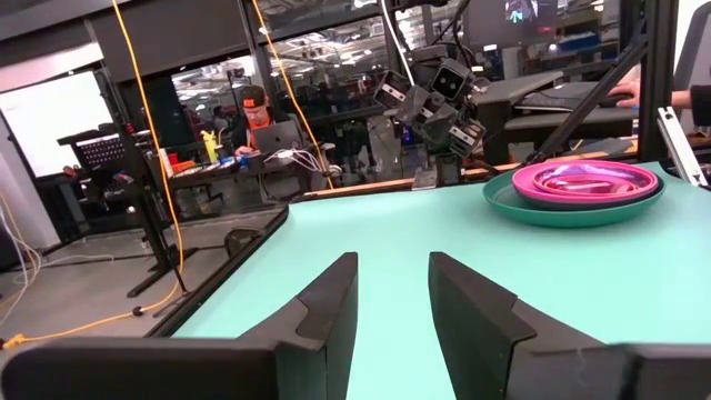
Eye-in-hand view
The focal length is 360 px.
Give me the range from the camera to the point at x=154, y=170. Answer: 2237 mm
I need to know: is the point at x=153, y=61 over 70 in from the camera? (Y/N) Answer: Y
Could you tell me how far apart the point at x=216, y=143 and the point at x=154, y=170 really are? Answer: 462 mm
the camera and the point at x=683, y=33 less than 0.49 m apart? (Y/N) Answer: N
